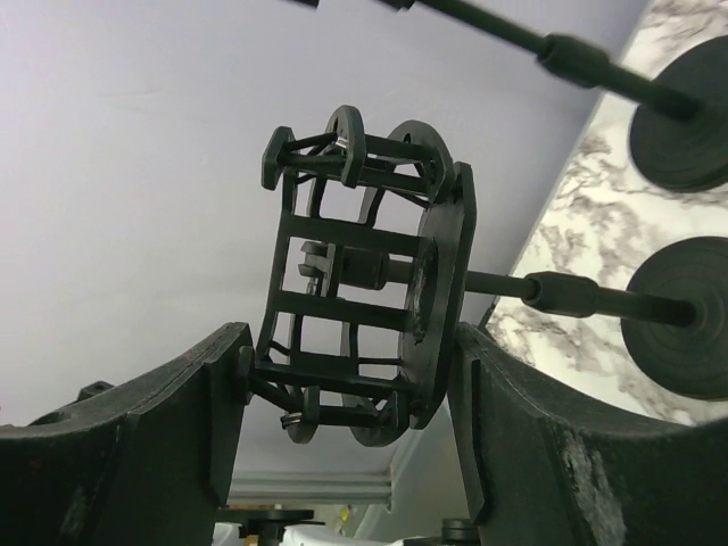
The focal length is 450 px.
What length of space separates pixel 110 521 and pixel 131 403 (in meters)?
0.02

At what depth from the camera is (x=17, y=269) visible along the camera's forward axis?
430 millimetres

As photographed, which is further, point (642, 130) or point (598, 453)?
point (642, 130)

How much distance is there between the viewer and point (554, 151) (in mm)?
488

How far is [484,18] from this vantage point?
251 mm

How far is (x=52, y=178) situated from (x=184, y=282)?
0.494 feet

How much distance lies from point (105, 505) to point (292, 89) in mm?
394

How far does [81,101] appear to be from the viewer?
37.1 centimetres

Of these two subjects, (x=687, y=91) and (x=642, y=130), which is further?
(x=642, y=130)

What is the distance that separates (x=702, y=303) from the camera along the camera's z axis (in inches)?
11.51

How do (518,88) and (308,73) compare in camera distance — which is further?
(518,88)

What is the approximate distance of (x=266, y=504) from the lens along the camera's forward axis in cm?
62.6

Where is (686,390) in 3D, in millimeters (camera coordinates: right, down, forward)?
(214, 77, 296)

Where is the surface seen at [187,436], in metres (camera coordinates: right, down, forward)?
(-0.037, 0.033, 0.092)

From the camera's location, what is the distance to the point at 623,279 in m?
0.37

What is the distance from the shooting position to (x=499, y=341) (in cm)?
50.1

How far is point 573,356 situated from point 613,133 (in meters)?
0.20

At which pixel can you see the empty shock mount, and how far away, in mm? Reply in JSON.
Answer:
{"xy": [364, 274], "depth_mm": 201}
